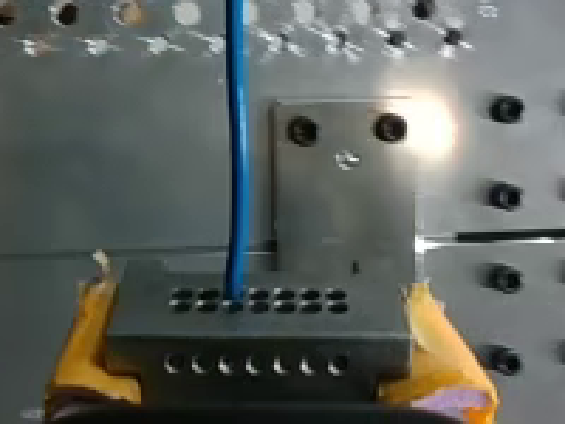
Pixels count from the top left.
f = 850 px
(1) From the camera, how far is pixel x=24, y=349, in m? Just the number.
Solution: 0.289
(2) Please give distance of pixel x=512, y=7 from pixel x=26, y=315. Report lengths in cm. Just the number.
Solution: 19.7
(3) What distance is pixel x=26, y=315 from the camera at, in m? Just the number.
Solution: 0.287
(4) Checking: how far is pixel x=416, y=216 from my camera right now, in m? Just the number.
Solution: 0.298
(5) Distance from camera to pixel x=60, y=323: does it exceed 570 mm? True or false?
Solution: false
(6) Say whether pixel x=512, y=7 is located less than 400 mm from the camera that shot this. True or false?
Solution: true
